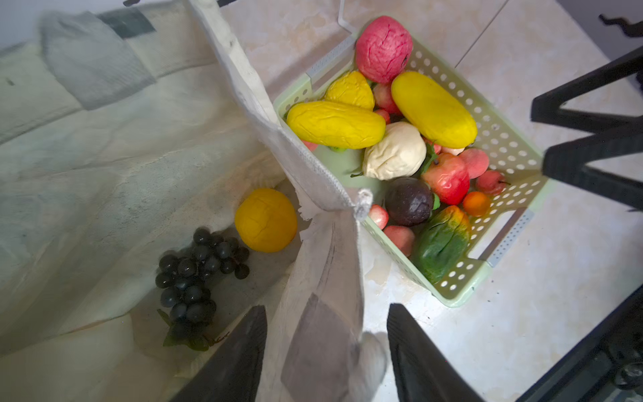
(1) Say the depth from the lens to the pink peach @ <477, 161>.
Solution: 30.8 cm
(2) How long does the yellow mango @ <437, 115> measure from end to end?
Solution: 11.8 cm
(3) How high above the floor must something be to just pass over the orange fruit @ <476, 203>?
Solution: 3.5 cm
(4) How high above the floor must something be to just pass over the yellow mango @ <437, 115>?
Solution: 9.2 cm
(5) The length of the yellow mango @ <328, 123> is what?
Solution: 12.0 cm
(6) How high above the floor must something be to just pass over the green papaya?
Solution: 8.1 cm
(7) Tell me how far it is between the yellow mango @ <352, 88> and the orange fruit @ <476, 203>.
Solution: 22.1 cm
